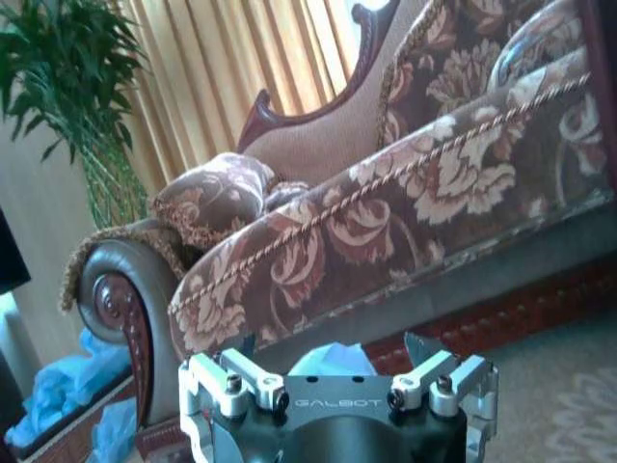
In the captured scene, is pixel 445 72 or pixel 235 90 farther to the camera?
pixel 235 90

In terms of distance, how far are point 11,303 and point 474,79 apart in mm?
2599

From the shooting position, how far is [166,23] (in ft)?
7.445

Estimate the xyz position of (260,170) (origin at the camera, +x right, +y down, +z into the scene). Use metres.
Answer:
(-0.232, -0.229, 1.425)

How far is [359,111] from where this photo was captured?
58.53 inches

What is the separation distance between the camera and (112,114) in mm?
1818

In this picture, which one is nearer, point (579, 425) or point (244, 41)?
point (579, 425)

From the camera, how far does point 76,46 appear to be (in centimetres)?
167.3

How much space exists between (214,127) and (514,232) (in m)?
2.162

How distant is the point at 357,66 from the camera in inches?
61.29

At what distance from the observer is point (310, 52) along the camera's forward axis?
6.779ft

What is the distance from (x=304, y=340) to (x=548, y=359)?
555 mm

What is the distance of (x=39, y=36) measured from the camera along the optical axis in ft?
5.209

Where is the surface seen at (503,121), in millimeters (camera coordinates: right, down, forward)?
(362, -164, 587)

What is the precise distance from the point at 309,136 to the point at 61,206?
1918 millimetres

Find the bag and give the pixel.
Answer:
(333,360)

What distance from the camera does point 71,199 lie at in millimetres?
2295

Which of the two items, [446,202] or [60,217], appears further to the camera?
[60,217]
